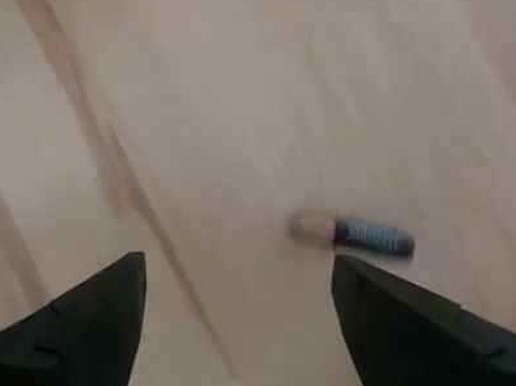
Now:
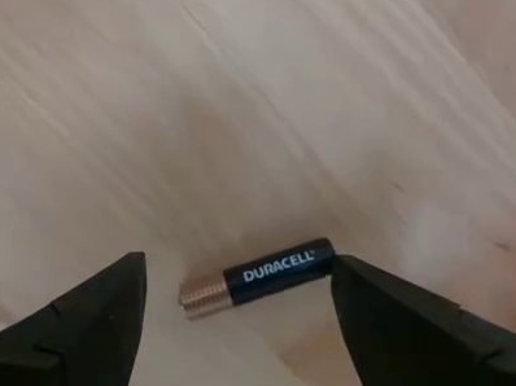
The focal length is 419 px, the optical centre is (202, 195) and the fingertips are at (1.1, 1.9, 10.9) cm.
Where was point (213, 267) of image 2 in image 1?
[325, 208]
